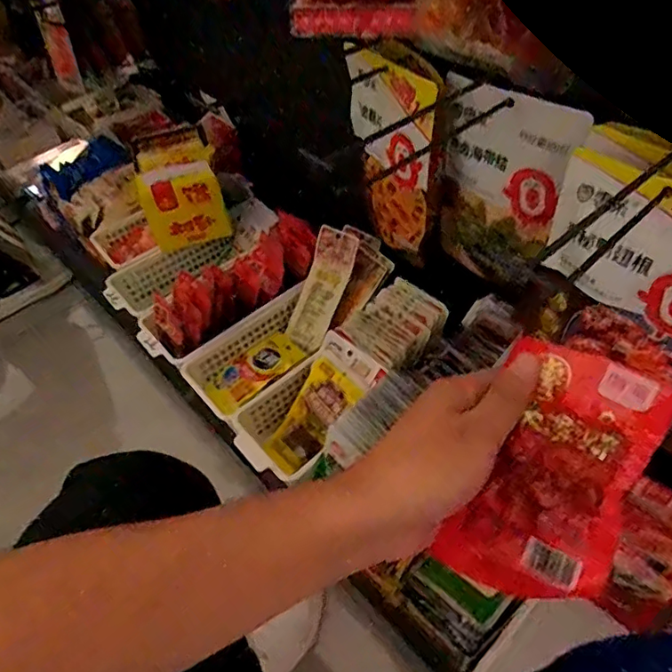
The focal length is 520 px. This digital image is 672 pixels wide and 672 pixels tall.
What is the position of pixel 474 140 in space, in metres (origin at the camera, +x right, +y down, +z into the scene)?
(0.149, -0.212, 0.566)

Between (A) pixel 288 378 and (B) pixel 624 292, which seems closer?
(B) pixel 624 292

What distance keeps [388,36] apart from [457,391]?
43.6cm

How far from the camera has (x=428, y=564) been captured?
1.732 feet

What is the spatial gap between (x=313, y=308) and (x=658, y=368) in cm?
46.3

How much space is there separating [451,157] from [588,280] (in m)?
0.226

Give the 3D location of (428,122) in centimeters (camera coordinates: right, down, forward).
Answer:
(9.7, -22.5, 55.2)

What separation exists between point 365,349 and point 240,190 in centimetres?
53.3

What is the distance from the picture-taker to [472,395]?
0.932 ft

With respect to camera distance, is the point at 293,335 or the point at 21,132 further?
the point at 21,132

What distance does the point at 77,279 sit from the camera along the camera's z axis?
1.152m

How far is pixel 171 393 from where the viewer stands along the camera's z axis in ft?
2.535

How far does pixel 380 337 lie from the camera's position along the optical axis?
0.667 meters

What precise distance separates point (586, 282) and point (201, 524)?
0.397 meters

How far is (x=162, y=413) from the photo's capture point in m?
0.780

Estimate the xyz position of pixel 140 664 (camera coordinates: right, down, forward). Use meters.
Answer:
(-0.095, 0.160, 0.255)

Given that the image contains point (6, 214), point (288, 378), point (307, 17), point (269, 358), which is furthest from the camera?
point (6, 214)

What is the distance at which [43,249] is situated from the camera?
107.3 cm

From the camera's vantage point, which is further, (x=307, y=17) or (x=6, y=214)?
(x=6, y=214)

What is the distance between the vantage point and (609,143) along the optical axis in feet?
1.532

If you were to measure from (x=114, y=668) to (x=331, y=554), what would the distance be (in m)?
0.117

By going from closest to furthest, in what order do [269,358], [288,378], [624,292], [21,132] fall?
[624,292] → [288,378] → [269,358] → [21,132]

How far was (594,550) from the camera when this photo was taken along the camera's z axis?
0.256m
